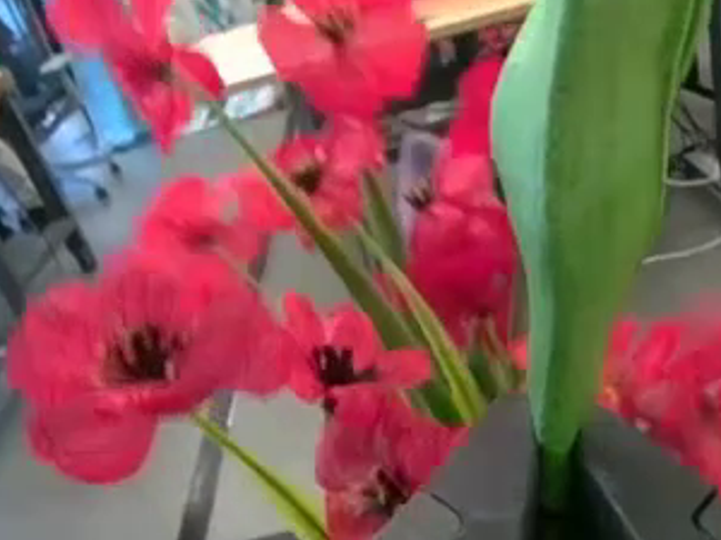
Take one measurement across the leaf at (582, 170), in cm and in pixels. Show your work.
Real span ≈ 2.0 cm
Opposite edges: (496, 154), (661, 186)
Span in pixels = sqrt((661 - 496)^2 + (186 - 154)^2) = 168 px
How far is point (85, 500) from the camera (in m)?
1.930
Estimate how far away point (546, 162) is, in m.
0.084
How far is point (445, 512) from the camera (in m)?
0.070
